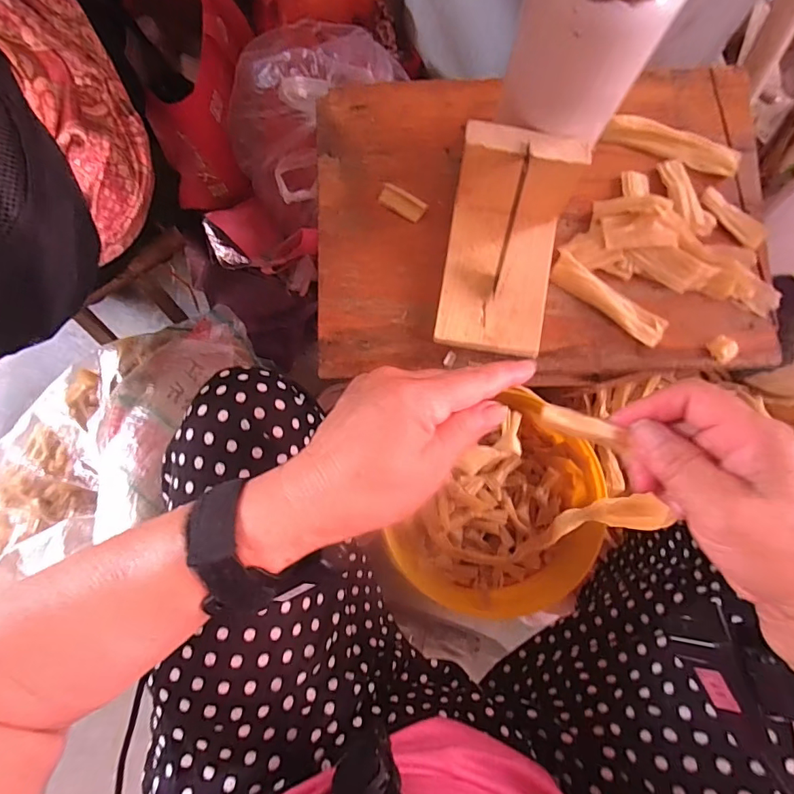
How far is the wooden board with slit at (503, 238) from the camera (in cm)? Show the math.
Edge pixels: (530, 130), (493, 353)
Real size ≈ 15.2 cm
Size in the image = √((530 − 493)² + (353 − 130)²) = 226 px
Focal length ≈ 460 px
Distance = focal length × real size / size in the image = 460 × 15.2 / 226 = 30.9 cm
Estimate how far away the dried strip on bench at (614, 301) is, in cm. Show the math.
Edge pixels: (553, 263), (662, 337)
Real size ≈ 9.8 cm
Size in the image = √((662 − 553)² + (337 − 263)²) = 132 px
Distance = focal length × real size / size in the image = 460 × 9.8 / 132 = 34.2 cm
